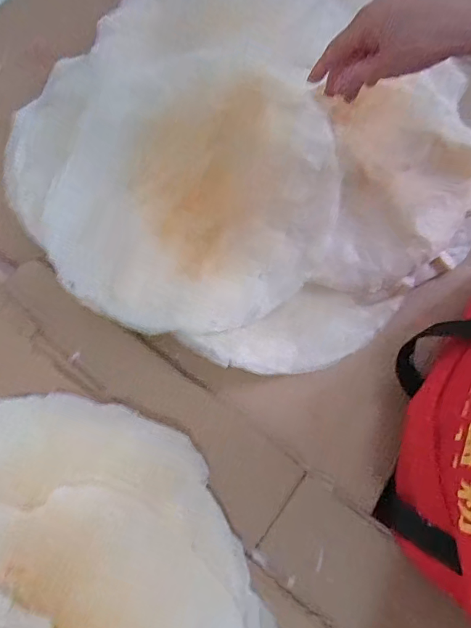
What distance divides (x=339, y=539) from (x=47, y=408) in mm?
313

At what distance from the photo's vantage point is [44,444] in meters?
0.438

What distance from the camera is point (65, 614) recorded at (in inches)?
15.72

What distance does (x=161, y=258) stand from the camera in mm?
522

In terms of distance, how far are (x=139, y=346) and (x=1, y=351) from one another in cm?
14.9

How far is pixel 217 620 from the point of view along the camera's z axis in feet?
1.345

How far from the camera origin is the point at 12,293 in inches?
20.80

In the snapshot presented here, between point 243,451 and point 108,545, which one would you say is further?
point 243,451

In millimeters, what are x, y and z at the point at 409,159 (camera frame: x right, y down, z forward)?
(214, -189, 559)

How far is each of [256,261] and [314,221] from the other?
85 millimetres

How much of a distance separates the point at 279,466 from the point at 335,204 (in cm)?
30.4

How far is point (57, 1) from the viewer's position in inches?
26.70

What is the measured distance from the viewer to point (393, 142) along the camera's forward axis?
56.2cm

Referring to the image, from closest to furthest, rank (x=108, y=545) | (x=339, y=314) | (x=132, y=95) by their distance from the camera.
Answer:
1. (x=108, y=545)
2. (x=339, y=314)
3. (x=132, y=95)

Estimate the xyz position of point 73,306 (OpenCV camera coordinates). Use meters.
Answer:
(-0.188, -0.009, 0.530)

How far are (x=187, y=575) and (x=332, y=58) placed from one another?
0.492 m

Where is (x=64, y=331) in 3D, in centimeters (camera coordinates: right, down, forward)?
(-19.3, 2.0, 51.4)

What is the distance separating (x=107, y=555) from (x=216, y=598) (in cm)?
10.7

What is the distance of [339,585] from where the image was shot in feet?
1.390

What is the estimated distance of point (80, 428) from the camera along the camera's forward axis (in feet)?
1.479

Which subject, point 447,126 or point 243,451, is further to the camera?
point 447,126

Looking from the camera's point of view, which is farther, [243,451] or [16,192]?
[16,192]

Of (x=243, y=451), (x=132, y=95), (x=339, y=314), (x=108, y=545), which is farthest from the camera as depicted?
(x=132, y=95)
